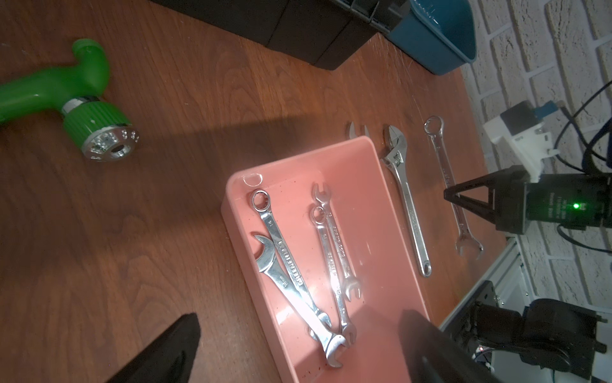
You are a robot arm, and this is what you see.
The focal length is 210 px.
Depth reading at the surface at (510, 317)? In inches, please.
15 inches.
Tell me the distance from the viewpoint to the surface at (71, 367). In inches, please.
6 inches.
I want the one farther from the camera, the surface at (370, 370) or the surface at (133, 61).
The surface at (370, 370).
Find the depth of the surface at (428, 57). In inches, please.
17 inches.
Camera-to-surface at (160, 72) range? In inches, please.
8 inches.
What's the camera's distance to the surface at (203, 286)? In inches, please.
8 inches.
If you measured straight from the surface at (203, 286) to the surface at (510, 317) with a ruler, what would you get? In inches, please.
20 inches.
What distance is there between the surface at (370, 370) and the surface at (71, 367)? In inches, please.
11 inches.
